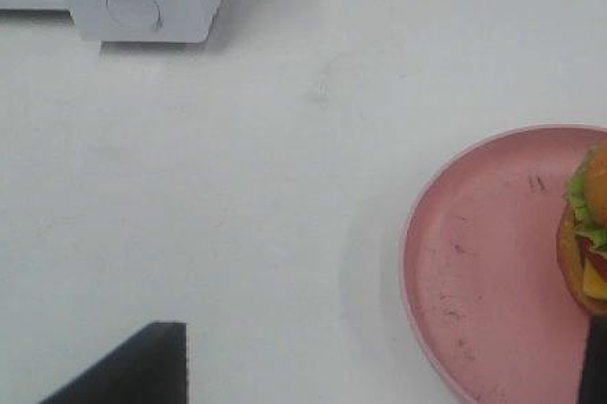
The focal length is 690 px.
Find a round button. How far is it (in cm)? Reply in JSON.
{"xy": [131, 6], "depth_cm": 48.3}
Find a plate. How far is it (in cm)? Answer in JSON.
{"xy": [500, 326], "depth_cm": 38.2}
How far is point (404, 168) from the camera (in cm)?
45.7
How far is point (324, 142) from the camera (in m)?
0.471
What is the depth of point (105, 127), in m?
0.479
